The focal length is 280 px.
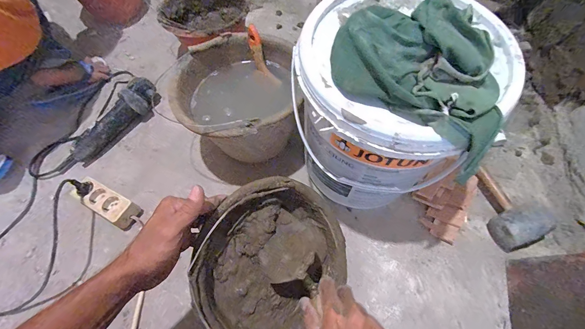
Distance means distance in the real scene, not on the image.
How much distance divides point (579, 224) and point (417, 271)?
357 millimetres

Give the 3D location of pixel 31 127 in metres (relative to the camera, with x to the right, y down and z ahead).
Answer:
(-0.717, -0.101, 0.765)

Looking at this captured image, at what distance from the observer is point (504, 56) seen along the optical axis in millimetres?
396

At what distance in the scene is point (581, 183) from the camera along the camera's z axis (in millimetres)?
611

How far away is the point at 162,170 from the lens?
0.727 metres

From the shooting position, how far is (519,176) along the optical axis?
26.36 inches

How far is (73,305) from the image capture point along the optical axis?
0.295 m

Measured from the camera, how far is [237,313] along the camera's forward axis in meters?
0.417

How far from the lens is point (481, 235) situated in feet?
1.967

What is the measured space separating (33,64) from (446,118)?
2.933 feet

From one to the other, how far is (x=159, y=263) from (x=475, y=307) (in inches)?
22.79

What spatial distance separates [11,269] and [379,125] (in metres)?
0.800

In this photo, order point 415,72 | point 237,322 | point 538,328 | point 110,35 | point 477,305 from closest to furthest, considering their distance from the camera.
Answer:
1. point 415,72
2. point 237,322
3. point 538,328
4. point 477,305
5. point 110,35

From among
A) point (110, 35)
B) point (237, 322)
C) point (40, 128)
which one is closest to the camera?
point (237, 322)

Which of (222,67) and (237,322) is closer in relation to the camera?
(237,322)

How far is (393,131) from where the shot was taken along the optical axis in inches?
12.92

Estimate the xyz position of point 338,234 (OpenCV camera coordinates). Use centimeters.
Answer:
(8.2, 12.4, 49.6)

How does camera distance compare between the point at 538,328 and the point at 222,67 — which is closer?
the point at 538,328

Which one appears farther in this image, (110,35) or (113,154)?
(110,35)

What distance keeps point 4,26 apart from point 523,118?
4.112 ft

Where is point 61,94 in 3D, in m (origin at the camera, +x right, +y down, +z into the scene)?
(-0.645, -0.194, 0.778)

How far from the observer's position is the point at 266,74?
2.219 feet

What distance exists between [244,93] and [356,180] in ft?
1.169
